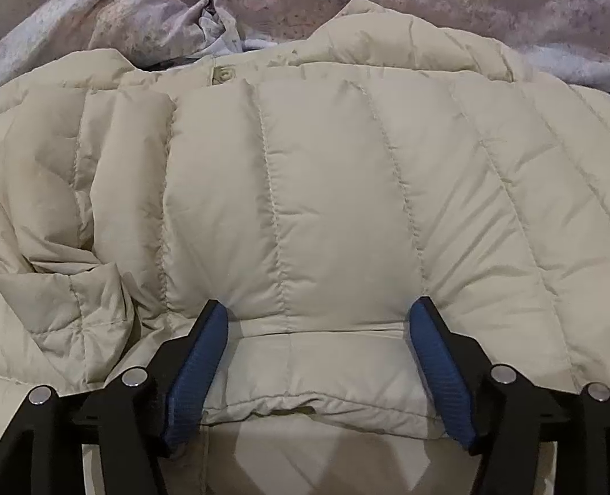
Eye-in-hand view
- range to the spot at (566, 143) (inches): 5
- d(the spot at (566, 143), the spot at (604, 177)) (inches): 1
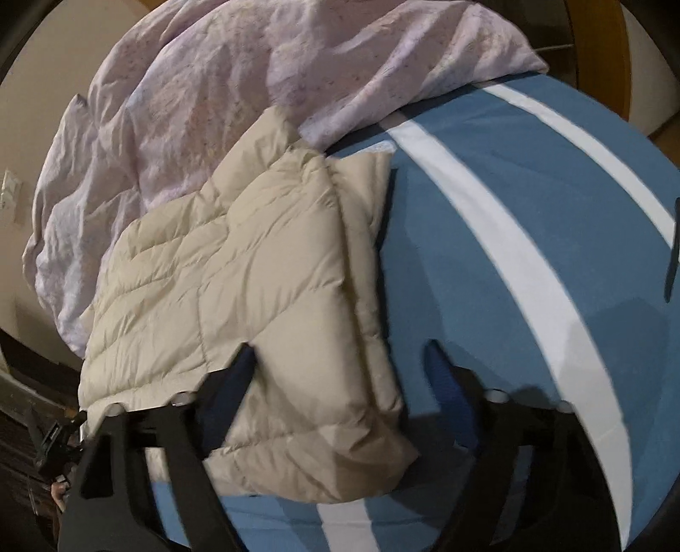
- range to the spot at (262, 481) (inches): 4
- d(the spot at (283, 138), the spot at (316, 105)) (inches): 3
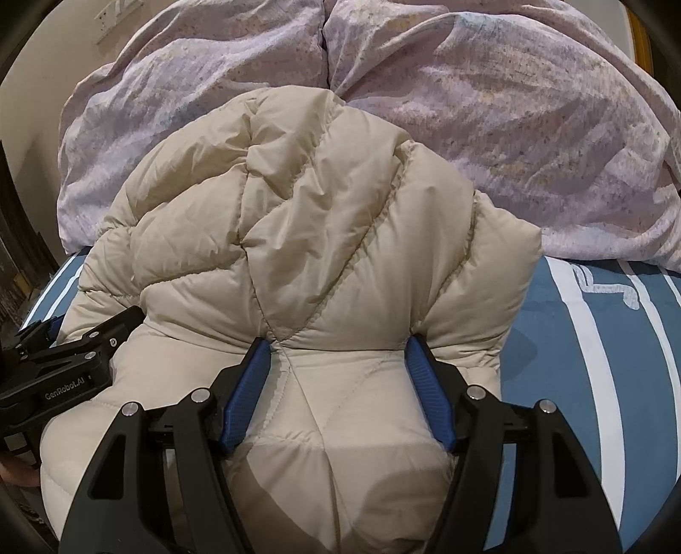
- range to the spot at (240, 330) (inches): 4
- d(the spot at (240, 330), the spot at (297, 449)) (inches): 2
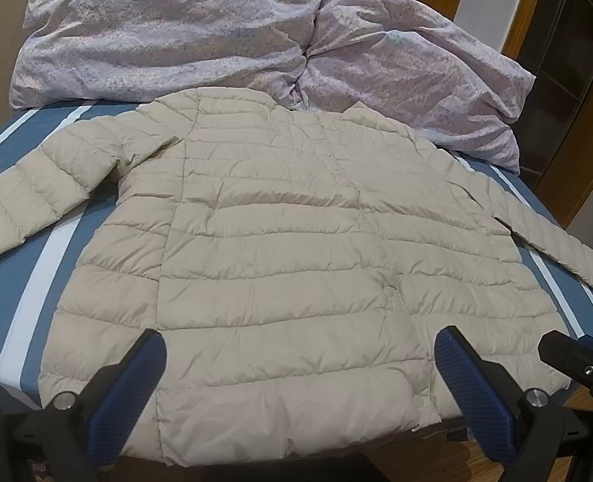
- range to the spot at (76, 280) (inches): 8
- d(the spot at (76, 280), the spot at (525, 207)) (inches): 28
